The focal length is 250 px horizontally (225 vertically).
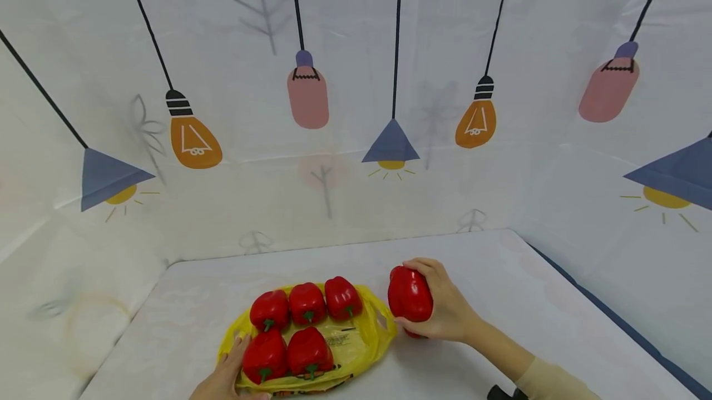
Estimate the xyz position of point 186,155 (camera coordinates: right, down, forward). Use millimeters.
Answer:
(-360, -107, 540)

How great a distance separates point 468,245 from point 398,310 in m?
0.417

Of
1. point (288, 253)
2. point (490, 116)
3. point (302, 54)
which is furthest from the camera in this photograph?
point (288, 253)

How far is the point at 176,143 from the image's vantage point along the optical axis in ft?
1.728

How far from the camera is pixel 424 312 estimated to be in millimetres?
373

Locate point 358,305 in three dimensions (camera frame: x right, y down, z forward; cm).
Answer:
(0.4, 25.1, 54.9)

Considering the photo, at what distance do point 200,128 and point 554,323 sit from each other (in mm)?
844

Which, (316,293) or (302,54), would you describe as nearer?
(302,54)

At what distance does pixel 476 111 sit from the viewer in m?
0.572

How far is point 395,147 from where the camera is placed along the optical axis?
1.902 ft

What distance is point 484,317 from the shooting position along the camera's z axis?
532mm

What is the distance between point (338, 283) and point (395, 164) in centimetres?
32.8

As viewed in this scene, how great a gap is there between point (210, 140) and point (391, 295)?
48.3 centimetres

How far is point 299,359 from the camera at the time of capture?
0.412m

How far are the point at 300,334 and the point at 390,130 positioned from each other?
49.3 cm

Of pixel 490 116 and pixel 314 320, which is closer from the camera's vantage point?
pixel 314 320

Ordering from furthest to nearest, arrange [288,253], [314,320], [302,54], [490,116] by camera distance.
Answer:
[288,253], [490,116], [314,320], [302,54]

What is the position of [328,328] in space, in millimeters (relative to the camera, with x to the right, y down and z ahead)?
(-56, 288, 517)

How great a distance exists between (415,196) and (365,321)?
359 mm

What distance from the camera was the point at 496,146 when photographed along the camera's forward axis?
618 millimetres

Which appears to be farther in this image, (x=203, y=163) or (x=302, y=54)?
(x=203, y=163)

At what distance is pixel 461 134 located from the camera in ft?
1.948

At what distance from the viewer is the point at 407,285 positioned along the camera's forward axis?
1.309ft
